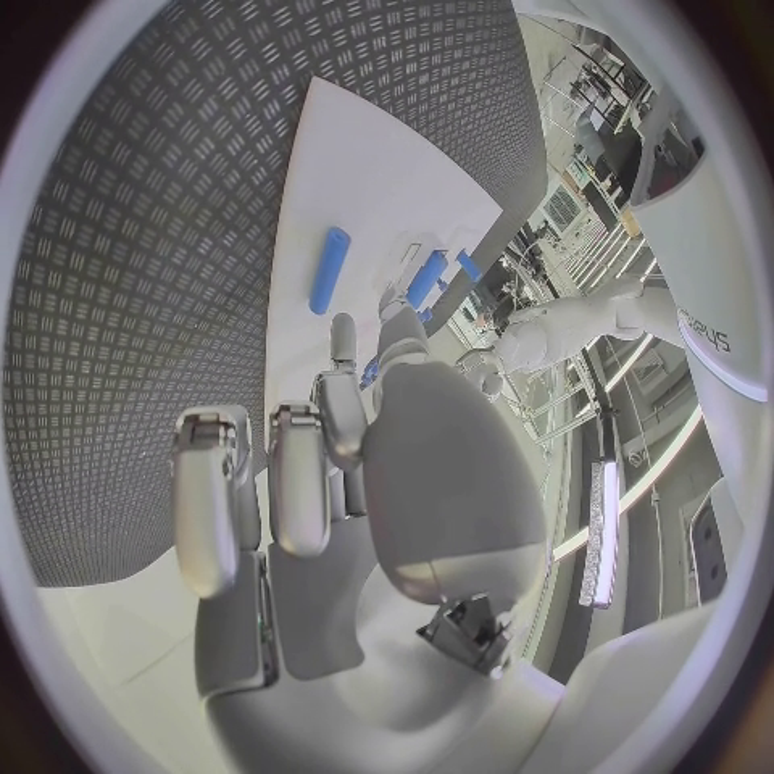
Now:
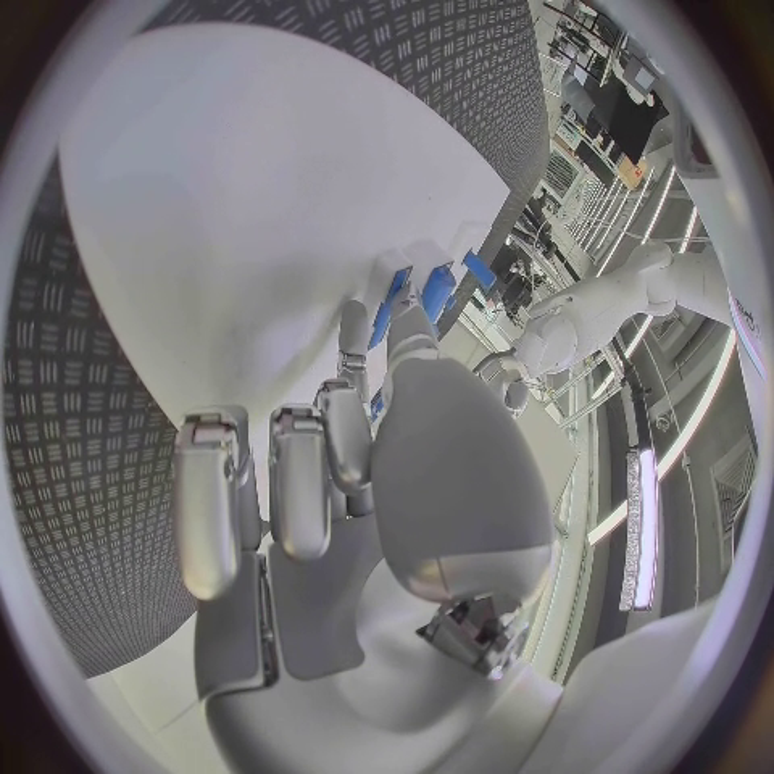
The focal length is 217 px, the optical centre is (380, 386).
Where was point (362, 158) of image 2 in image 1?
[403, 170]
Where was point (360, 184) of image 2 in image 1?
[399, 183]
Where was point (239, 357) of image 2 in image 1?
[313, 258]
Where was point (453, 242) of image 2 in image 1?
[448, 238]
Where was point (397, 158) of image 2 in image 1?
[420, 174]
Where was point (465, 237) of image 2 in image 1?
[459, 238]
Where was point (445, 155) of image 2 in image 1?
[449, 176]
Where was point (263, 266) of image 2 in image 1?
[345, 209]
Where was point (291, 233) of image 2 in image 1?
[363, 197]
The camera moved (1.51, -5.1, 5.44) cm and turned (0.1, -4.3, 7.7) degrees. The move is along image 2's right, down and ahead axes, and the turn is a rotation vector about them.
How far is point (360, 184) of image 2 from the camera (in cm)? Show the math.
Same point in image 1: (399, 183)
Lens distortion: too large to triangulate
Estimated depth ~ 6.8 cm
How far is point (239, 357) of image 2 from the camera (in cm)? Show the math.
Same point in image 1: (313, 258)
Lens distortion: too large to triangulate
Estimated depth ~ 7.7 cm
